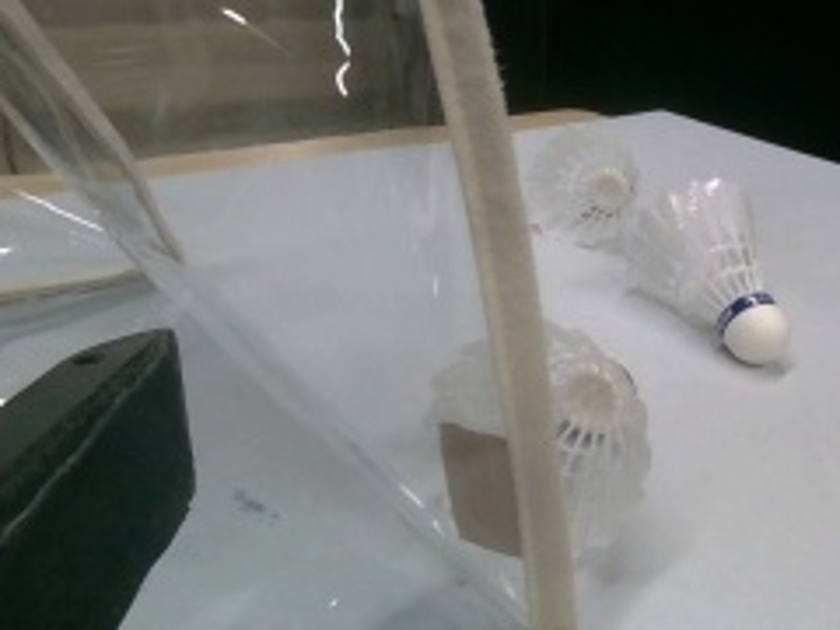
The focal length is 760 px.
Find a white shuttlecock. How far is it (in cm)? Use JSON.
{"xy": [687, 239], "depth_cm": 32.8}
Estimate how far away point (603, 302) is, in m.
0.35
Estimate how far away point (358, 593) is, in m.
0.19
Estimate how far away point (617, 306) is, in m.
0.35
